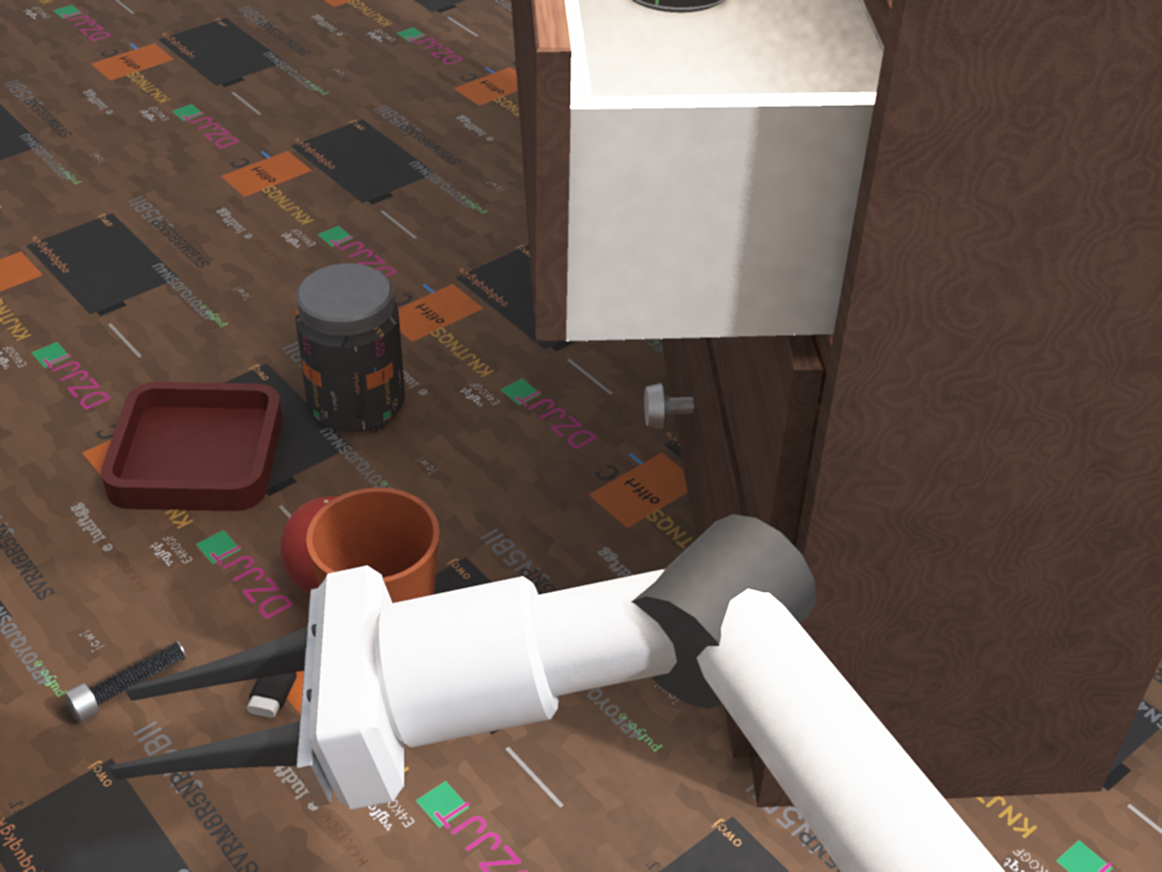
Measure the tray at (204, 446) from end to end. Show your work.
Physical span ≈ 10.6 cm
Edge pixels: (109, 444), (275, 448)
Span in the image = √((275 - 109)² + (448 - 444)²) = 166 px
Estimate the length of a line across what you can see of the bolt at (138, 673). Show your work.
Physical span ≈ 6.8 cm
Edge pixels: (69, 709), (184, 651)
Span in the image = √((184 - 69)² + (709 - 651)²) = 129 px
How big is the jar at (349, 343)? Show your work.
Physical span ≈ 11.0 cm
Edge pixels: (341, 263), (358, 430)
Span in the image = √((358 - 341)² + (430 - 263)²) = 168 px
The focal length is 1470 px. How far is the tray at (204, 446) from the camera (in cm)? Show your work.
Depth = focal length · physical span / span in the image = 1470 · 10.6 / 166 = 93.9 cm
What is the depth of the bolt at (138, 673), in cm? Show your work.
Depth = focal length · physical span / span in the image = 1470 · 6.8 / 129 = 77.5 cm
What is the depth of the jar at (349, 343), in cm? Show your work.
Depth = focal length · physical span / span in the image = 1470 · 11.0 / 168 = 96.2 cm
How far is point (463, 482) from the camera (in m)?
0.95
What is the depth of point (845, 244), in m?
0.56
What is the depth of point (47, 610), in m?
0.87
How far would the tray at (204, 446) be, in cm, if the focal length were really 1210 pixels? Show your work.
Depth = focal length · physical span / span in the image = 1210 · 10.6 / 166 = 77.3 cm
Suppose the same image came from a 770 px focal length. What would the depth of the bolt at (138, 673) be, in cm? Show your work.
Depth = focal length · physical span / span in the image = 770 · 6.8 / 129 = 40.6 cm
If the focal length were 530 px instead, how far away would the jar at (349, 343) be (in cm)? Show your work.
Depth = focal length · physical span / span in the image = 530 · 11.0 / 168 = 34.7 cm
